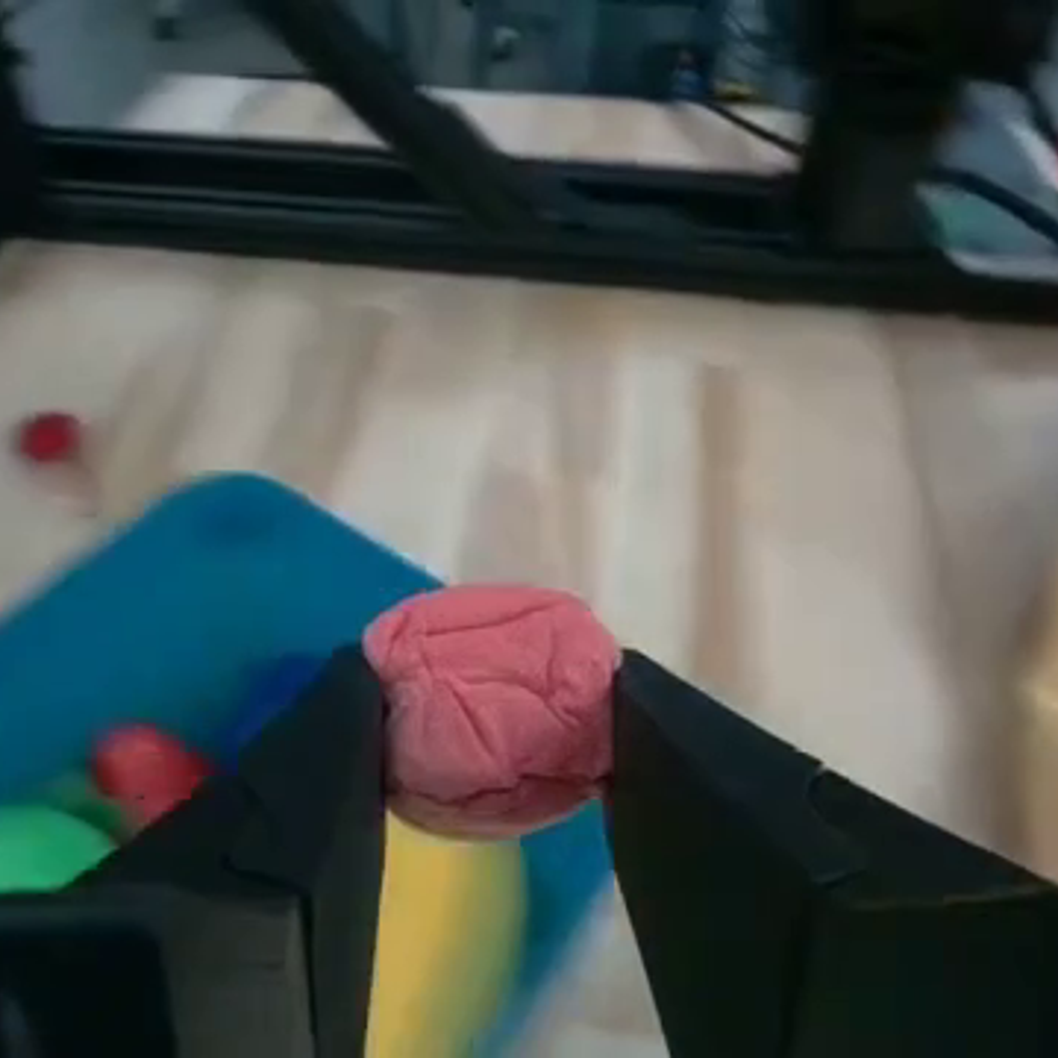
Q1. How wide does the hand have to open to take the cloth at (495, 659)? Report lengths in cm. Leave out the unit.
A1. 2.2

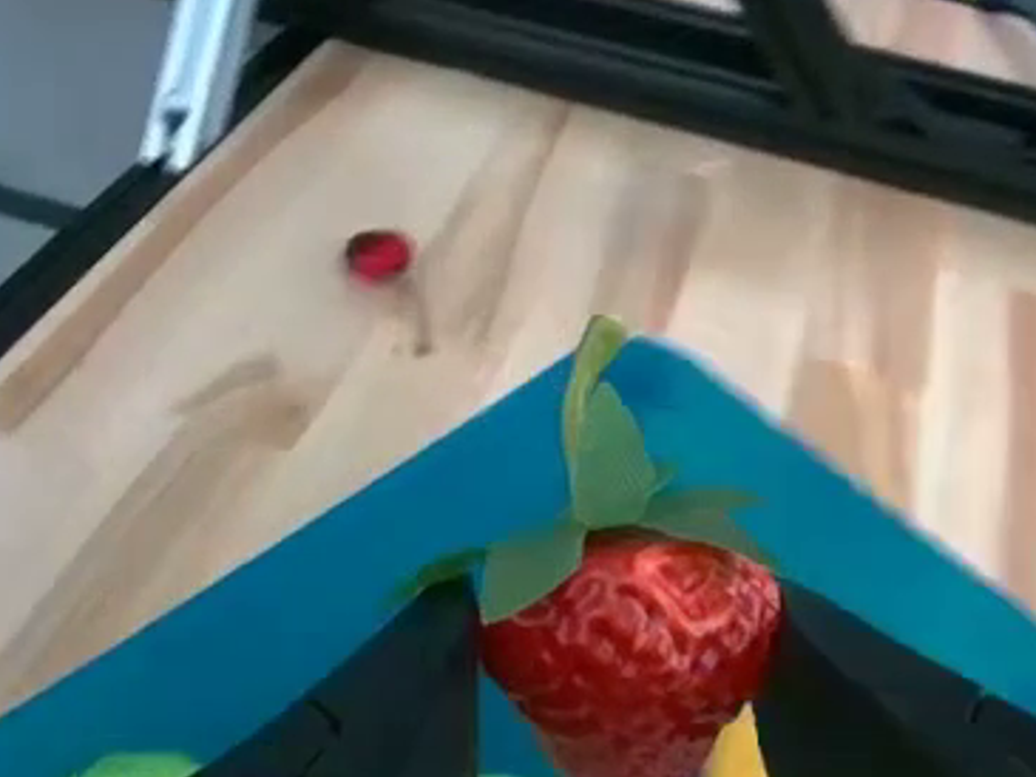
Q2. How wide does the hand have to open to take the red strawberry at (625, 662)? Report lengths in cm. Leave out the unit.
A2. 2.9

